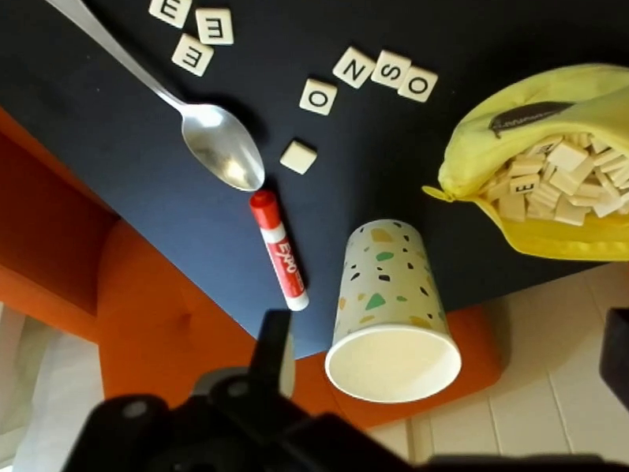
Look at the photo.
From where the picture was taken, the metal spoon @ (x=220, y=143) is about 37.4 centimeters away.
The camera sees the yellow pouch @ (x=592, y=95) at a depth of 31.7 centimeters.
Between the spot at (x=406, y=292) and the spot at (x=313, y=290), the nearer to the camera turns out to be the spot at (x=406, y=292).
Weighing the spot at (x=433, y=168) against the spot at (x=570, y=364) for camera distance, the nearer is the spot at (x=433, y=168).
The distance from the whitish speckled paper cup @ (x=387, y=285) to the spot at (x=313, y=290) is 13.1 centimeters.
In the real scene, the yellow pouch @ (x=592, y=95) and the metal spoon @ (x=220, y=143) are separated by 22.2 centimeters, point to point.
